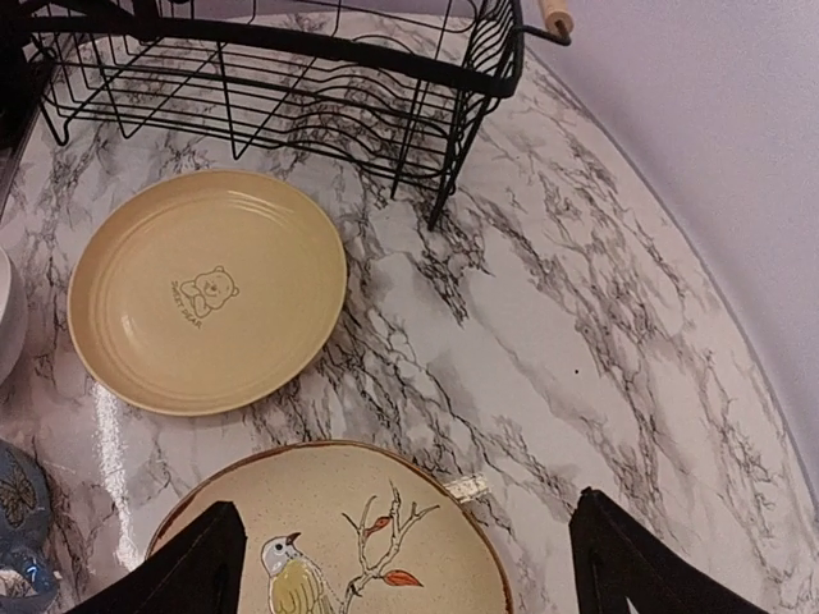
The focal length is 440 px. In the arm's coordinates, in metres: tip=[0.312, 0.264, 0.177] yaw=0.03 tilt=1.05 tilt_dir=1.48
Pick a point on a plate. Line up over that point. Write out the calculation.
Plate: at (206, 291)
Spot straight below the gripper: (348, 544)
Error right in the picture ≈ -0.109 m
Error up in the picture ≈ 0.160 m
Picture right, in the arm's axes = (cos(yaw), sin(yaw)) = (cos(0.03), sin(0.03)) = (1.000, 0.030)
Picture up, in the arm's axes = (-sin(yaw), cos(yaw)) = (-0.030, 1.000)
Move = error right × picture right + error up × picture up = -0.109 × (1.000, 0.030) + 0.160 × (-0.030, 1.000) = (-0.114, 0.157) m
Target = tip + move = (0.312, 0.264) + (-0.114, 0.157) = (0.198, 0.421) m
Distance to move = √((-0.114)² + 0.157²) = 0.194 m
Lined up to begin with (within 0.02 m)? 0.194 ≥ 0.02, so no
